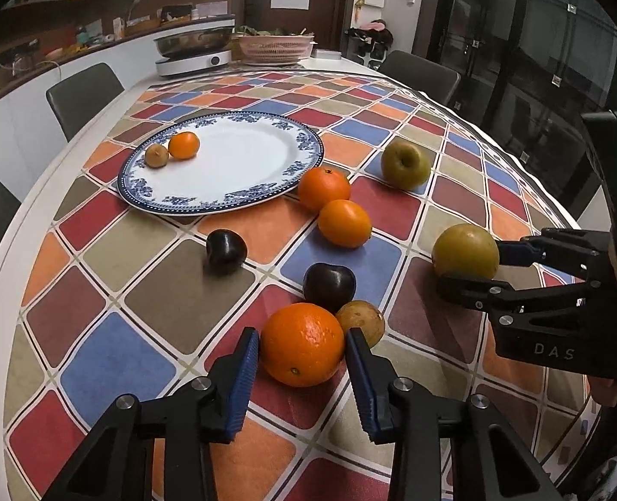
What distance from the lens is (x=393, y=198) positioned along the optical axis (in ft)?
0.77

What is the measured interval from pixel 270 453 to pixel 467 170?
381 mm

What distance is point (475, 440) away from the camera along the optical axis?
4.5cm

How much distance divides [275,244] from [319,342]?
9.4cm

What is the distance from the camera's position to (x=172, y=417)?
5.5 cm

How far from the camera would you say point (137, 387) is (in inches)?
4.24

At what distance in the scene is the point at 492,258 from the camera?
0.14 metres

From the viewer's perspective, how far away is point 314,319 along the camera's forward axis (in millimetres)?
110

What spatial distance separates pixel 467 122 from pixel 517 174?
0.704 ft

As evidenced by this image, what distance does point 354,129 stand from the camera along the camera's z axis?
335mm

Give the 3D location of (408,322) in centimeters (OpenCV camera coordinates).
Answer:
(6.2, 4.4, 15.2)

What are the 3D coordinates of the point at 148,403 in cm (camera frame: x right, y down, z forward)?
(-5.1, 4.8, 6.2)

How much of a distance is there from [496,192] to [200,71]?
2.609 feet

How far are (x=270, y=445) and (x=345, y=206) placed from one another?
148mm

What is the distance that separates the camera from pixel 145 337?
5.03 inches

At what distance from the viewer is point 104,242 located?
6.74 inches

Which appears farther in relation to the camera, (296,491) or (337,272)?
(337,272)

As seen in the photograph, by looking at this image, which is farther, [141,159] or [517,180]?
[517,180]

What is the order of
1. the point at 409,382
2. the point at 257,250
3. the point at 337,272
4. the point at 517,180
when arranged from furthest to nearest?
the point at 517,180 > the point at 257,250 > the point at 337,272 > the point at 409,382

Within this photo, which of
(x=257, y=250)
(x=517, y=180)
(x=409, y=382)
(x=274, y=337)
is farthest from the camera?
(x=517, y=180)

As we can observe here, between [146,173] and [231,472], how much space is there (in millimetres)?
263

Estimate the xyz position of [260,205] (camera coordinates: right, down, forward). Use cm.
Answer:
(-3.8, -3.7, 21.0)

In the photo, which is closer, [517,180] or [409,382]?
[409,382]
